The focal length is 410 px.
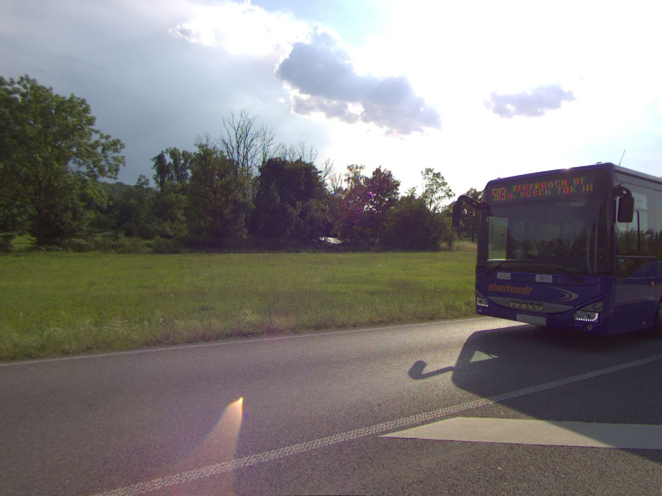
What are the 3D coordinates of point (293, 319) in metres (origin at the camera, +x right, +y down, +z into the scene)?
(-0.76, 1.40, 8.28)

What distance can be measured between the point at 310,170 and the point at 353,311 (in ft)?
162

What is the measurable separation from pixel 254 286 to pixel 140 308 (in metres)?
5.16

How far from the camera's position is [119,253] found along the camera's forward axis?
31506mm

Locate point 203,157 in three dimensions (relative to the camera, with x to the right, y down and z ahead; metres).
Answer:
(-16.74, -11.41, 53.53)

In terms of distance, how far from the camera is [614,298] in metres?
6.86

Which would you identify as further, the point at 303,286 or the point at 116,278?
the point at 116,278

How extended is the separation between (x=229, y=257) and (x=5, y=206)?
17.9 m

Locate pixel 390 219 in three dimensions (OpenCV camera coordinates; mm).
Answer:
(9887, -4635, 67947)

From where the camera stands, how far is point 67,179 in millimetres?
31854

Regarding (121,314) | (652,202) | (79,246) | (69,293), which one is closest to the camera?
(652,202)

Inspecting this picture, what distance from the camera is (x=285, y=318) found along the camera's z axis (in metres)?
8.67

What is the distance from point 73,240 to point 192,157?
2375cm

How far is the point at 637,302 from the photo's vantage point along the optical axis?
696 cm

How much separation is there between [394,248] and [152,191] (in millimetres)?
29699

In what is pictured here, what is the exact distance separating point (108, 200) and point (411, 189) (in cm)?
4882

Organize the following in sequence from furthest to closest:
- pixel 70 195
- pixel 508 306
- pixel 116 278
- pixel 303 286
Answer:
1. pixel 70 195
2. pixel 116 278
3. pixel 303 286
4. pixel 508 306

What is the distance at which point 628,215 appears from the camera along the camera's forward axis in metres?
6.85

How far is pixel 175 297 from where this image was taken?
1218 cm

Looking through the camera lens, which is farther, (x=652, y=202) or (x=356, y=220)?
(x=356, y=220)

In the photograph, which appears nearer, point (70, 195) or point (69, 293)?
point (69, 293)

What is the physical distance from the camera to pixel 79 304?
10911 millimetres

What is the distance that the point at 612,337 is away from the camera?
7251mm
